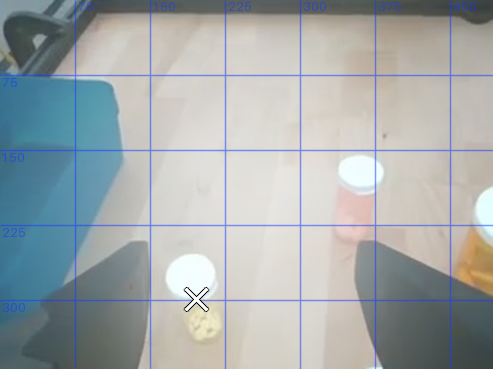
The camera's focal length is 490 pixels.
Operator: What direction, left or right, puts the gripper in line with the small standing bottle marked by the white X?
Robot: left
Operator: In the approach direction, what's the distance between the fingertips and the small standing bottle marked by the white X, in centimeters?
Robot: 11.6
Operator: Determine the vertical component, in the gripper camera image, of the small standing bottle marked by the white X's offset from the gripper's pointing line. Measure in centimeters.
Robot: 8.6 down
